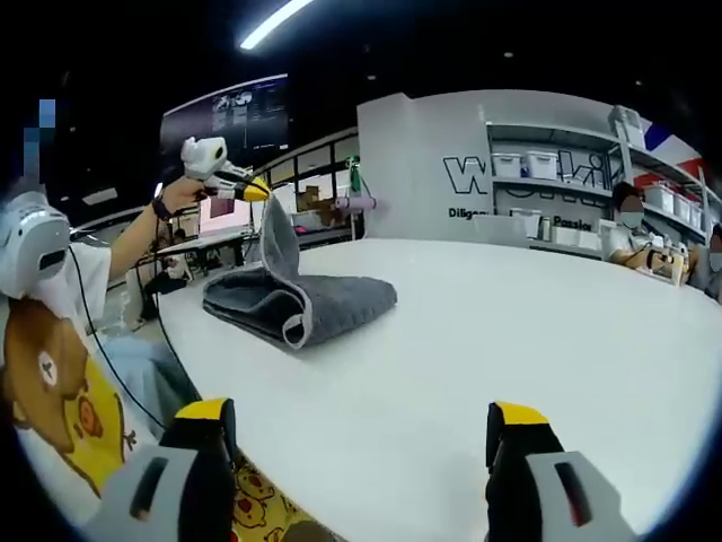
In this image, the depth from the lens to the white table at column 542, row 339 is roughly twenty-three centimetres.
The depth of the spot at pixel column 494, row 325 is twenty-eight centimetres.
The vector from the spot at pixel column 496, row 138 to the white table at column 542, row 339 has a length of two hundred sixty-six centimetres.
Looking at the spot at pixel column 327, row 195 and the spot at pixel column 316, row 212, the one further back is the spot at pixel column 327, row 195.
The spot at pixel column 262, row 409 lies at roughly seventeen centimetres from the camera.
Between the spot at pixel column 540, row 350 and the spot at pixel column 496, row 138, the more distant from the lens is the spot at pixel column 496, row 138.
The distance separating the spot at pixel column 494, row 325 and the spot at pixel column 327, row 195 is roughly four hundred twenty-eight centimetres.
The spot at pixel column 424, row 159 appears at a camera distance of two hundred fifty-two centimetres.
